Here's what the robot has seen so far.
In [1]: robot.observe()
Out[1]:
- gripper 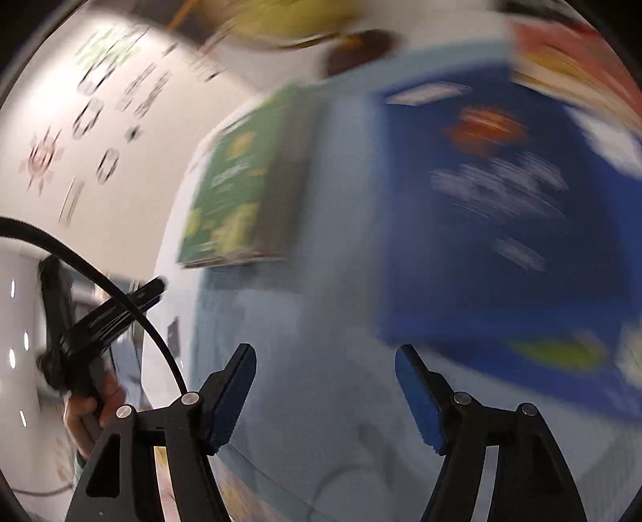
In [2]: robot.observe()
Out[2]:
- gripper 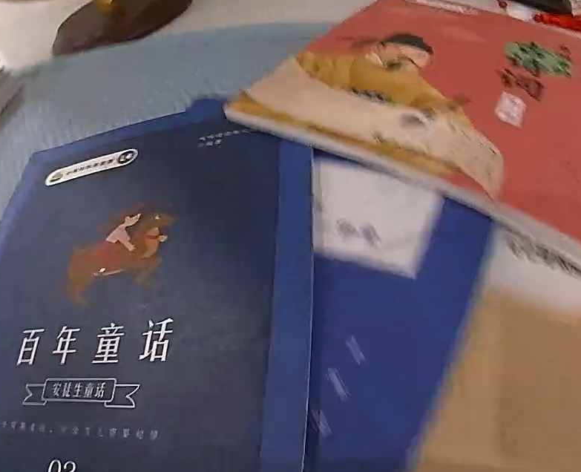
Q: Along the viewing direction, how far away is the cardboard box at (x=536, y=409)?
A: 12.7 cm.
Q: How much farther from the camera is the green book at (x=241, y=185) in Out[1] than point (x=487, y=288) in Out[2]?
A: 6.8 cm.
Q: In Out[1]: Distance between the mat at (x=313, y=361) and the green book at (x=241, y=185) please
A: 17.8 cm.
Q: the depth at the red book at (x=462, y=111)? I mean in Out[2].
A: 20.9 cm.
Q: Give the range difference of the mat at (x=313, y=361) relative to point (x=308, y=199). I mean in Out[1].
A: -3.8 cm.
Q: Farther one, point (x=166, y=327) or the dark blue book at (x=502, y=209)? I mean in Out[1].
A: Point (x=166, y=327).
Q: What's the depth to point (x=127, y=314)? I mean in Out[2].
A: 16.1 cm.
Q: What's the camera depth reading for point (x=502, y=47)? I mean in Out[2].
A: 25.8 cm.
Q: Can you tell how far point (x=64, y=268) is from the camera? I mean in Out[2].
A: 18.3 cm.
